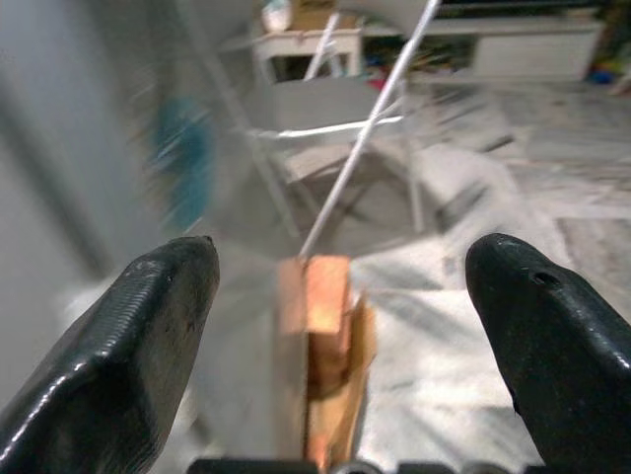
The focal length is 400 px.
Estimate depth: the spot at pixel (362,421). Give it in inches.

32.3 in

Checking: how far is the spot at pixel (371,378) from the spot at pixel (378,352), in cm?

6.8 cm

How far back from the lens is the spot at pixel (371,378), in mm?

883 mm

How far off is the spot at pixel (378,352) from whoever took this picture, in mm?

930 mm

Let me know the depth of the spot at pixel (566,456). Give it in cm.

6.9 cm

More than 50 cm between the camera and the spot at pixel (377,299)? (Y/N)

Y

